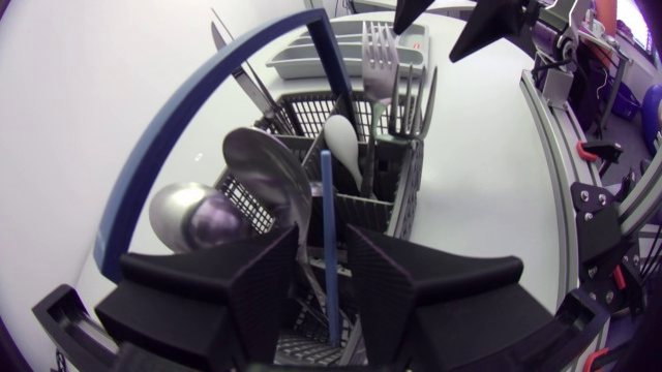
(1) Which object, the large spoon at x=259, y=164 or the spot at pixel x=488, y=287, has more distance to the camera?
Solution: large spoon at x=259, y=164
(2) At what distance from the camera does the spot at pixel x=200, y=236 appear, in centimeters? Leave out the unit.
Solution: 11
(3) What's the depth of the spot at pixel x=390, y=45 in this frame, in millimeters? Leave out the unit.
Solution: 136
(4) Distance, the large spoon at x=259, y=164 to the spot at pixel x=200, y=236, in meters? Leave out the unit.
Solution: 0.05
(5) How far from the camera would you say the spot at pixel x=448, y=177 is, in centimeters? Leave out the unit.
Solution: 26
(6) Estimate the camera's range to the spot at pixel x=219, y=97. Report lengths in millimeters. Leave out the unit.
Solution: 595
